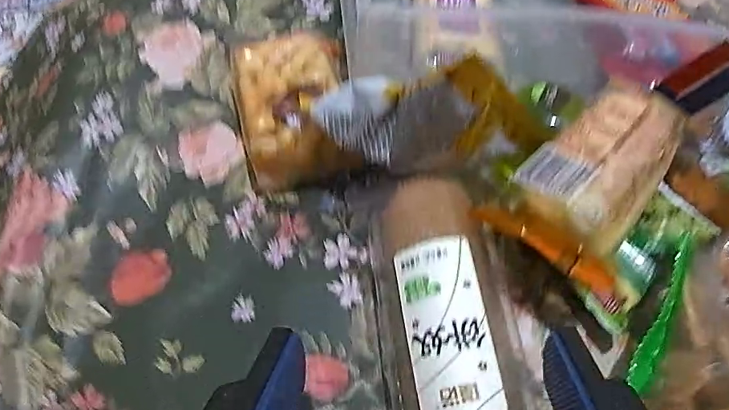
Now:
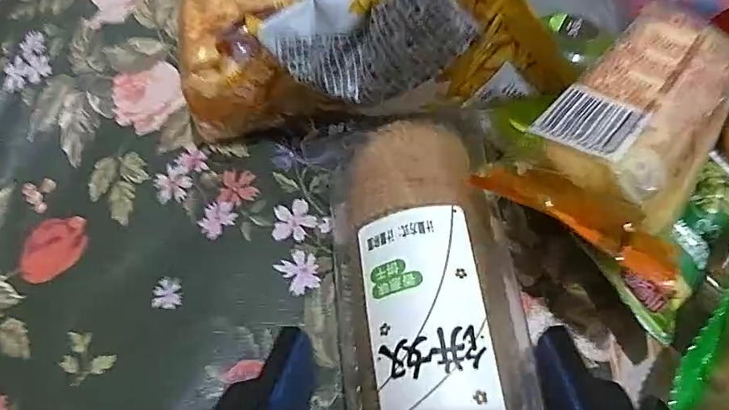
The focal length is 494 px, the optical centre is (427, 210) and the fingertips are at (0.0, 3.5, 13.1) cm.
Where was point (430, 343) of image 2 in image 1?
[447, 331]
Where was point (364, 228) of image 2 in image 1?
[397, 255]
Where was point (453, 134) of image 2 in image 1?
[458, 184]
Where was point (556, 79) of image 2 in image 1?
[534, 140]
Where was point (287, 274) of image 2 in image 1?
[337, 292]
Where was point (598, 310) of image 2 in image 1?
[572, 312]
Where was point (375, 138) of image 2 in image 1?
[402, 189]
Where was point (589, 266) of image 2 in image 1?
[562, 280]
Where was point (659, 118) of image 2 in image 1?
[607, 170]
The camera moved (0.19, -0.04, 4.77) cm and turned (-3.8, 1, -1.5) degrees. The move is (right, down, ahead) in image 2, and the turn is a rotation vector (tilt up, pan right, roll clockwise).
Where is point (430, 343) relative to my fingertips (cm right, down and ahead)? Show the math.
In image 1: (447, 331)
Lens distortion: small
Corrected for the turn = (447, 331) rotated by (3.8, -1, 1.5) degrees = (435, 297)
Disparity in y = 297 - 343 = -46 px
Pixels from centre = 297 - 210 = 87 px
Depth = (focal length * move down - pixels from centre * move ahead) / disparity = (494 * (-0.04) - 87 * 4.77) / (-46) = (-19.76 - 414.99) / (-46) = -434.75 / (-46) = 9.5 cm
Right of the camera = (x - centre x) * depth / focal length = (430 - 427) * 9.5 / 494 = 0.1 cm
Down from the camera = (y - centre y) * depth / focal length = (343 - 210) * 9.5 / 494 = 2.6 cm
Offset = (right, down, depth) - fingertips = (0.1, 2.6, 9.5) - (0.0, 3.5, 13.1) = (0.1, -0.9, -3.6) cm
Between the fingers? maybe
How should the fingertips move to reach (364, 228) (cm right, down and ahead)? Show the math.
In image 1: (397, 255)
Lens distortion: small
Corrected for the turn = (397, 255) rotated by (3.8, -1, 1.5) degrees = (388, 221)
Disparity in x = 388 - 364 = 24 px
Pixels from centre = 388 - 427 = -39 px
Depth = (focal length * move right - pixels from centre * move ahead) / disparity = (494 * 0.19 - (-39) * 4.77) / 24 = (93.86 - (-186.03)) / 24 = 279.89 / 24 = 11.7 cm
Right of the camera = (x - centre x) * depth / focal length = (364 - 427) * 11.7 / 494 = -1.5 cm
Down from the camera = (y - centre y) * depth / focal length = (228 - 210) * 11.7 / 494 = 0.4 cm
Offset = (right, down, depth) - fingertips = (-1.5, 0.4, 11.7) - (0.0, 3.5, 13.1) = (-1.5, -3.1, -1.4) cm
Between the fingers? no
